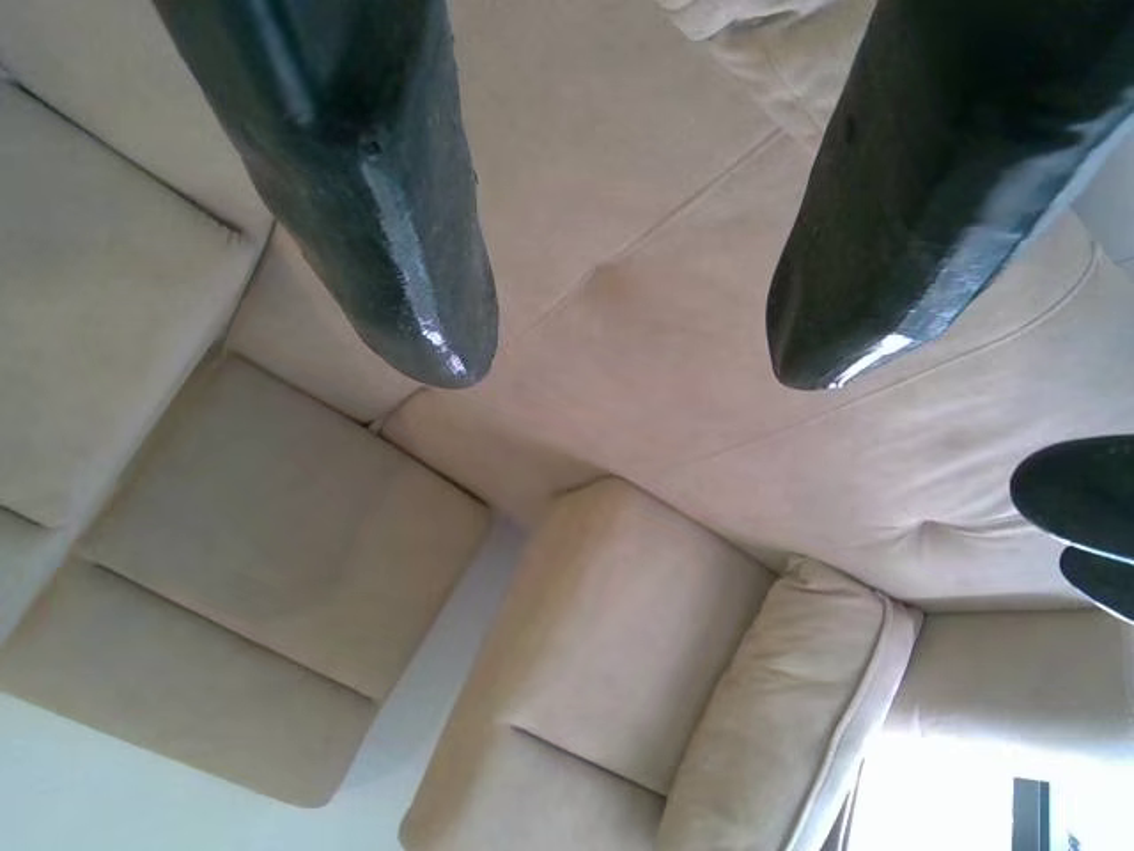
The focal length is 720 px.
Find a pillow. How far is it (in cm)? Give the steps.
Position in the image: (808, 683)
Opposite edges: (715, 694), (858, 764)
Span in the image = sqrt((858 - 715)**2 + (764 - 694)**2) = 159 px
Physical span ~ 21.2 cm
Depth = focal length * physical span / span in the image = 720 * 21.2 / 159 = 96.0 cm
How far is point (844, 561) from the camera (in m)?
0.956
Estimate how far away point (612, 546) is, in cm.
100.1
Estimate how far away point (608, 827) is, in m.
0.864
